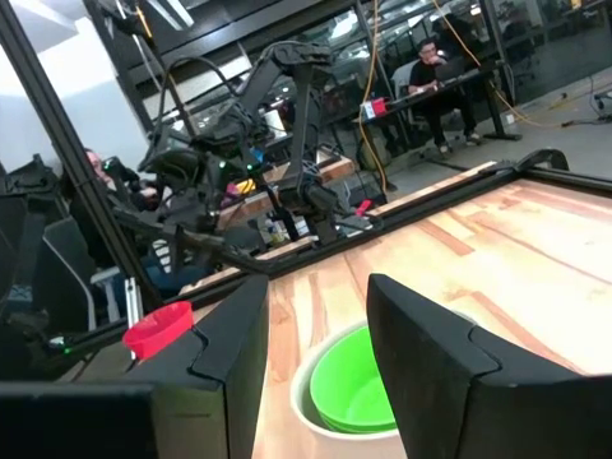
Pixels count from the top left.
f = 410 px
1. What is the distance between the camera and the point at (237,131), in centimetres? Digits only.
65.7
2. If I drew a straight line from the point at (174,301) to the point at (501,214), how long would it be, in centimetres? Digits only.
62.3
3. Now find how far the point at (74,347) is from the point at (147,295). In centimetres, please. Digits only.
20.4
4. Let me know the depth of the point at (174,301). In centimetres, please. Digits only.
84.0
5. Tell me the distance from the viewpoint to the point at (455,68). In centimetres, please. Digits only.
382.8
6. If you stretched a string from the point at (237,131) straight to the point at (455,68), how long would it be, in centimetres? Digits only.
373.1
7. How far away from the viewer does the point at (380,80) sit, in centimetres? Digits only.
396.3
